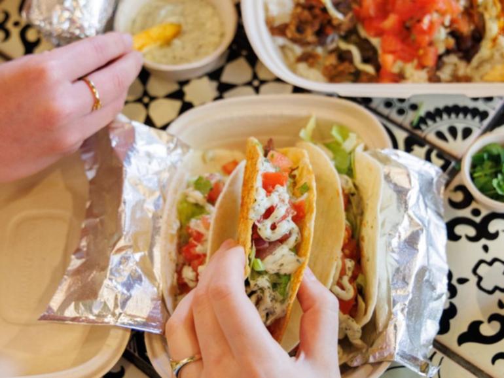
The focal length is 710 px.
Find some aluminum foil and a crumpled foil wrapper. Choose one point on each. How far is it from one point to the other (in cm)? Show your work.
Aluminum foil: at (120, 231), depth: about 45.5 cm
Crumpled foil wrapper: at (411, 261), depth: about 43.7 cm
Difference in the image plane: about 18.2 cm
Depth difference = 45.5 - 43.7 = 1.8 cm
Straight-line distance = sqrt(difference in the image plane^2 + depth difference^2) = sqrt(18.2^2 + 1.8^2) = 18.3 cm
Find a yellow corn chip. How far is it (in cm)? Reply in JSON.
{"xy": [156, 36], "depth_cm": 53.7}
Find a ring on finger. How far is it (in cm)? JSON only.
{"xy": [94, 93], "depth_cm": 44.7}
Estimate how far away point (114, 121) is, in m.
0.483
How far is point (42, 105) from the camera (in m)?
0.430
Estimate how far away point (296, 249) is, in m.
0.419
